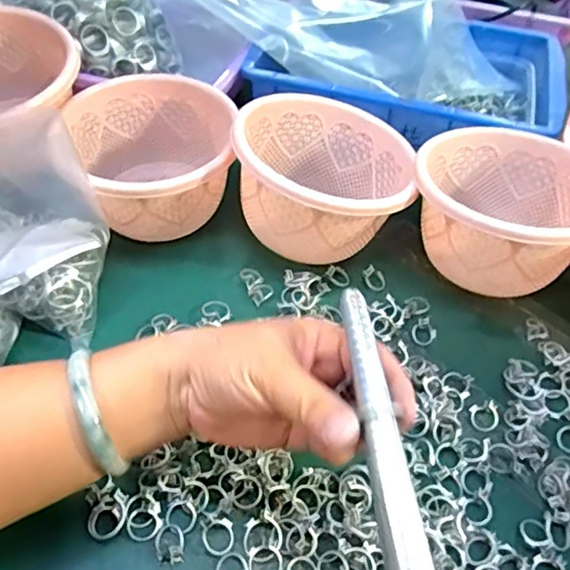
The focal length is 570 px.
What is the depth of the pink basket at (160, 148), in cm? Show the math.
Edge pixels: (62, 112), (237, 112)
Real span ≈ 14.8 cm
Span in pixels = 237 - 62 = 175 px
Distance from the camera = focal length · real span / span in pixels = 570 · 14.8 / 175 = 48.2 cm
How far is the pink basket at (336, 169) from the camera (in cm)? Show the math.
Edge pixels: (240, 188), (418, 189)
Real span ≈ 14.6 cm
Span in pixels = √((418 - 240)² + (189 - 188)²) = 178 px
Distance from the camera = focal length · real span / span in pixels = 570 · 14.6 / 178 = 46.8 cm
